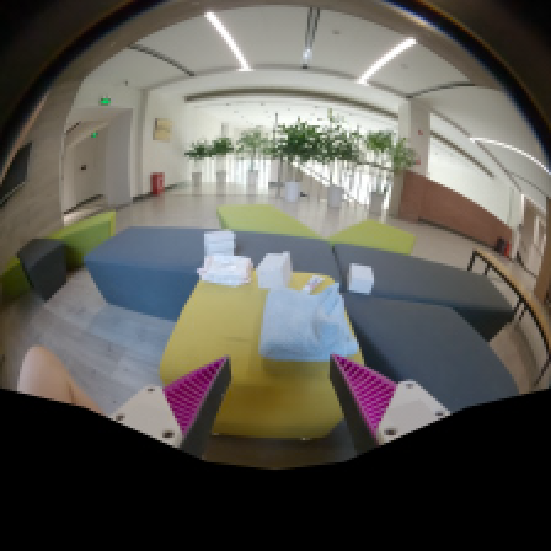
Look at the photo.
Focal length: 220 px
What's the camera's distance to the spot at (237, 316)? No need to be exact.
0.50 m
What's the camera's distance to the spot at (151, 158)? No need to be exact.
4.23 m
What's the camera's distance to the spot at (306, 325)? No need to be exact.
0.41 m
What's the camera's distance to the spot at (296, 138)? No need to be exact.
3.48 m
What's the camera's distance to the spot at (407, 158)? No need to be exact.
3.34 m
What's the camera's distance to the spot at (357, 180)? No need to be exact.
4.66 m
